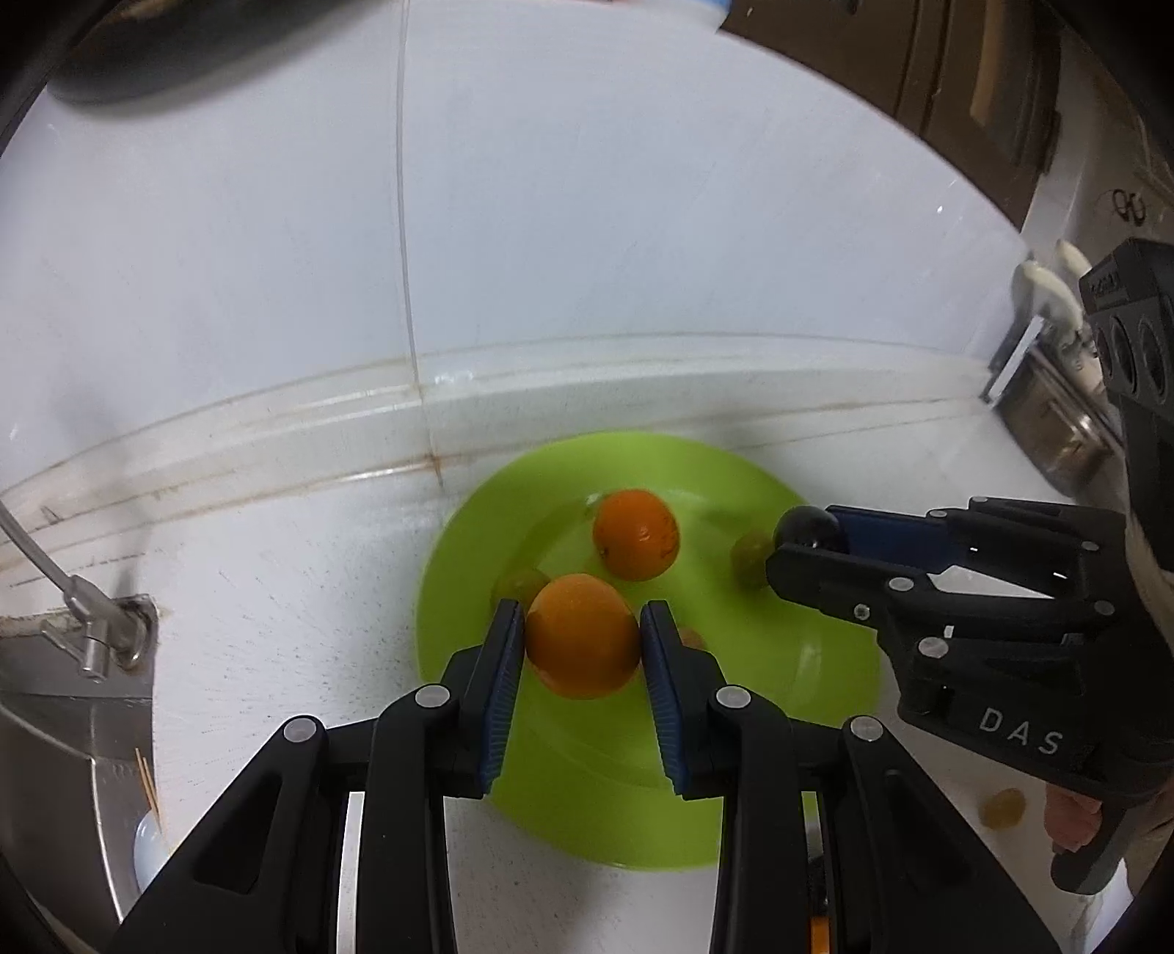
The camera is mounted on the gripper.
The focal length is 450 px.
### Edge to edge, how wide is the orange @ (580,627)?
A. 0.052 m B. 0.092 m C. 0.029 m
C

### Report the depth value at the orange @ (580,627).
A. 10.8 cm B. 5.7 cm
A

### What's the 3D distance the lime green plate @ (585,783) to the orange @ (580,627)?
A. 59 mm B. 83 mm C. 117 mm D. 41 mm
B

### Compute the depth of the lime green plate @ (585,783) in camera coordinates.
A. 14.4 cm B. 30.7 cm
A

